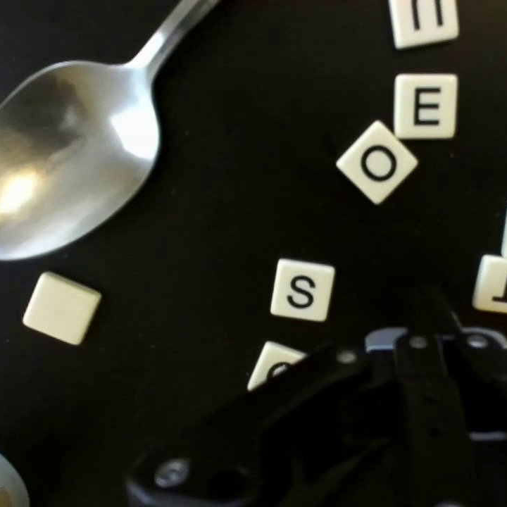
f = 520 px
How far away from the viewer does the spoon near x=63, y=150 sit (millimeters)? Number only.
142
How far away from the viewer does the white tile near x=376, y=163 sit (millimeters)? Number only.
161
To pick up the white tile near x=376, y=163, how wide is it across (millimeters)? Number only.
19
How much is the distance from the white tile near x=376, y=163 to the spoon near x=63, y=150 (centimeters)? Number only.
9
